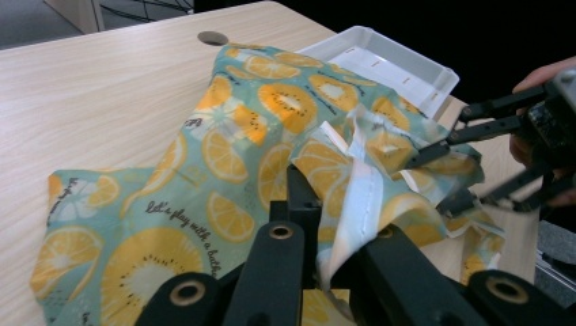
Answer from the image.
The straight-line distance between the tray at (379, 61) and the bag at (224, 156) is 46.5 centimetres.
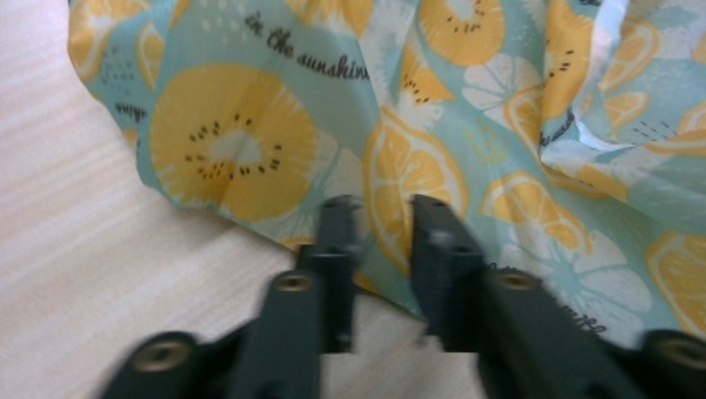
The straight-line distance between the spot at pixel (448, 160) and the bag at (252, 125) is 6.9 centimetres.
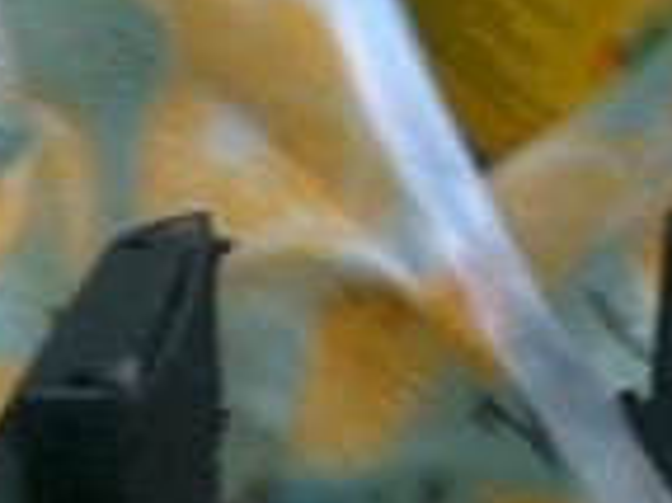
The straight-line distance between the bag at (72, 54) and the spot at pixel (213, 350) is 7.6 centimetres.
